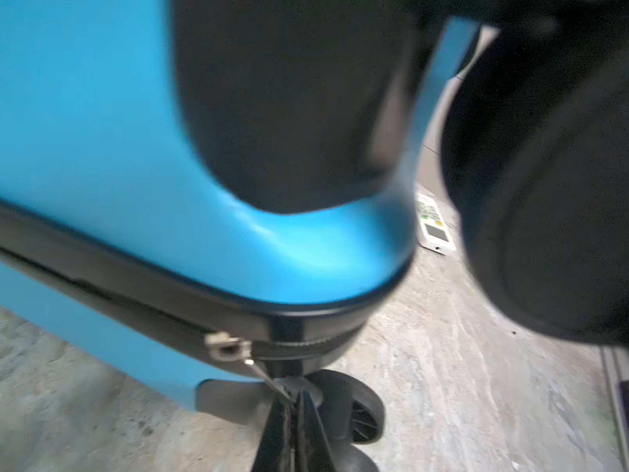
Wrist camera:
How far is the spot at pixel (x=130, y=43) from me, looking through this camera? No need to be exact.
44 mm.
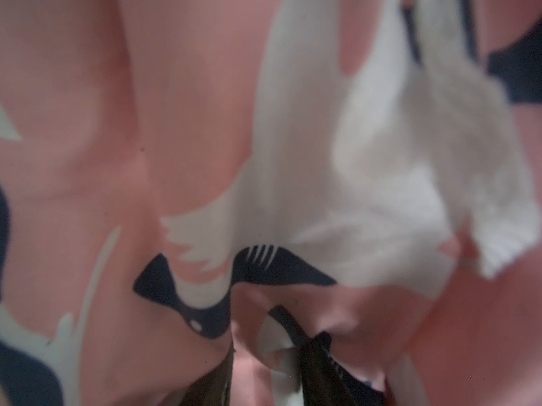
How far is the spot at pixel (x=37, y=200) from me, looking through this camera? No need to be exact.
71 mm.
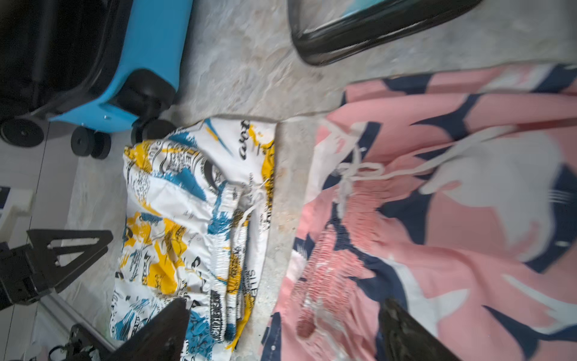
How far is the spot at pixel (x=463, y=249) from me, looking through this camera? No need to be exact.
164 mm.
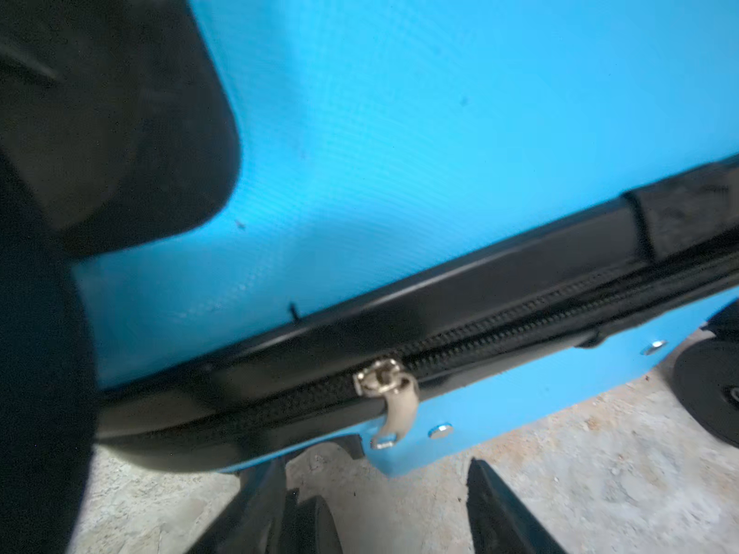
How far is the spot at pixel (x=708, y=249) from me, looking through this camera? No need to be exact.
73 mm.
